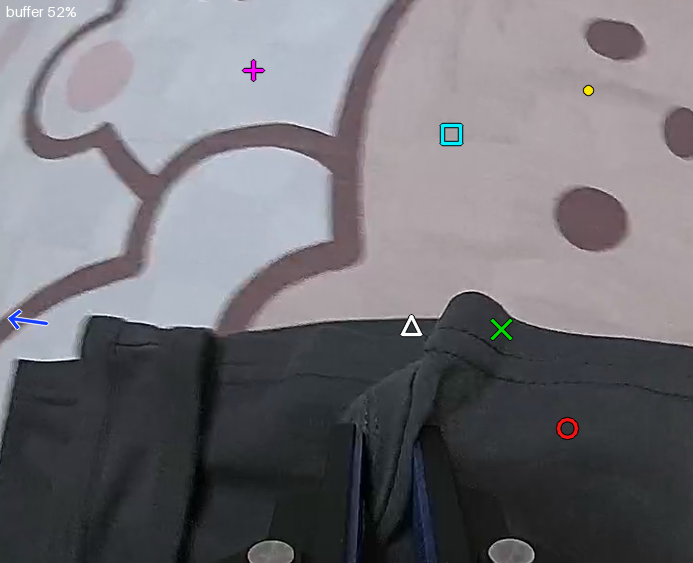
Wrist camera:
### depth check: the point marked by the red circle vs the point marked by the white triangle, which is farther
The point marked by the white triangle, by depth.

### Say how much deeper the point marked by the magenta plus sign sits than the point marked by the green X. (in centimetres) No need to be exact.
The point marked by the magenta plus sign sits 7 cm further back.

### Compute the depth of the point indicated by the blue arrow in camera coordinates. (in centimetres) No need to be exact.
Depth: 21 cm.

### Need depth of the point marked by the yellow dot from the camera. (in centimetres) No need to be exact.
Maybe 19 cm.

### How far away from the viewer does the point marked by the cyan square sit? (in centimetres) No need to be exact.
Somewhere near 20 cm.

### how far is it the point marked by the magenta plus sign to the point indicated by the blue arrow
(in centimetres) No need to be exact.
I'd say 15 cm.

